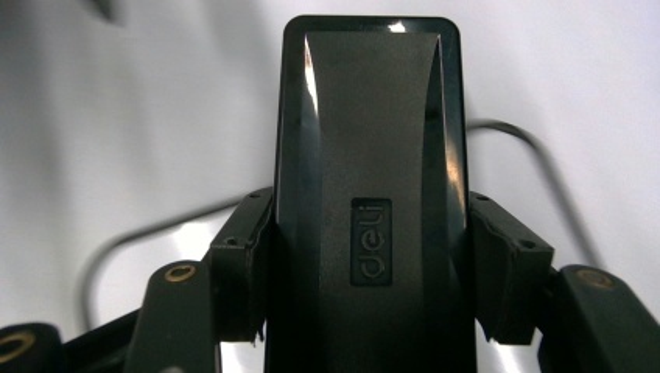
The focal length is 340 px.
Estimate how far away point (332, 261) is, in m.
0.073
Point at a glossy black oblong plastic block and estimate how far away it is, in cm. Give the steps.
Pixel: (372, 314)
Opposite edges: (276, 194), (466, 192)
Span in the image = sqrt((466 - 276)^2 + (194 - 192)^2) = 190 px
Real span ≈ 4.3 cm
Depth = focal length * real span / span in the image = 340 * 4.3 / 190 = 7.7 cm
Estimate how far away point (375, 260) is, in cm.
7.3
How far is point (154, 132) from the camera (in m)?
0.122
